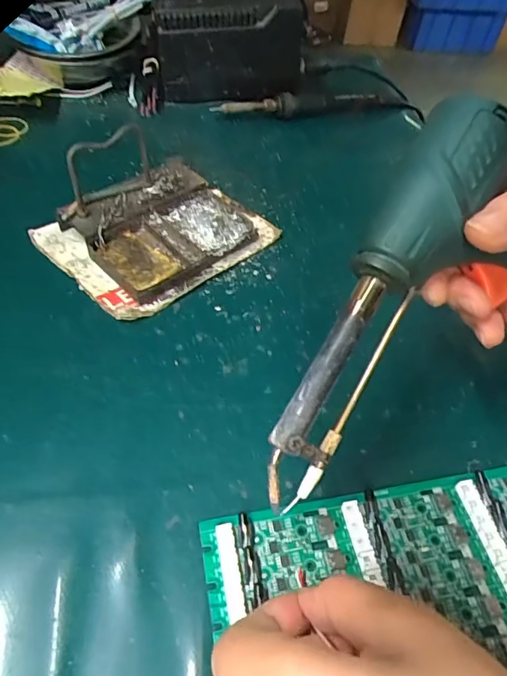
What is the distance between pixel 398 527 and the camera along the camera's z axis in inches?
9.26

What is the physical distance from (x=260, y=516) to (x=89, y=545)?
0.082m

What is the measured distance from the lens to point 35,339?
1.024 ft

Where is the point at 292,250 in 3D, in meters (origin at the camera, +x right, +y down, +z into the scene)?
(0.031, -0.068, 0.370)

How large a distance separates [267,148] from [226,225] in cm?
14.6

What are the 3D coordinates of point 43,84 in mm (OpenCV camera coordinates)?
(-221, -267, 501)

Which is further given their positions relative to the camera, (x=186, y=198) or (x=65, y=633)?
(x=186, y=198)

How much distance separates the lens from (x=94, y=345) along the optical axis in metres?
0.298

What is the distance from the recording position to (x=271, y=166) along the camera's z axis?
439 mm

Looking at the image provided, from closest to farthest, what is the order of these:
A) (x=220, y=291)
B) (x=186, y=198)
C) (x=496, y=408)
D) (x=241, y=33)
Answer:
(x=496, y=408) < (x=220, y=291) < (x=186, y=198) < (x=241, y=33)

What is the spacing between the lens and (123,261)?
0.336 meters

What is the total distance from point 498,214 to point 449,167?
28mm

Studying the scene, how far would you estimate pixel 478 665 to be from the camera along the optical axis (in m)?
0.134

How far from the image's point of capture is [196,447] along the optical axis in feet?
0.854

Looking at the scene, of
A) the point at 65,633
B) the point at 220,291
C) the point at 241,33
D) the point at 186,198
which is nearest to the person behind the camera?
the point at 65,633

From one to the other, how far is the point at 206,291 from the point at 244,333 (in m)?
0.045

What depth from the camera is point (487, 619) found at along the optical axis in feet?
0.694

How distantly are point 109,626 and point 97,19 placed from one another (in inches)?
21.39

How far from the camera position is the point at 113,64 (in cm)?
49.9

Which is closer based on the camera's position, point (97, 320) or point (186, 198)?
point (97, 320)

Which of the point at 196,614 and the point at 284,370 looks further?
the point at 284,370

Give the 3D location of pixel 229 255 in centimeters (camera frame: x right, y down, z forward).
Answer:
(-1.8, -6.1, 35.4)

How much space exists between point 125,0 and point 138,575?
55.6 centimetres
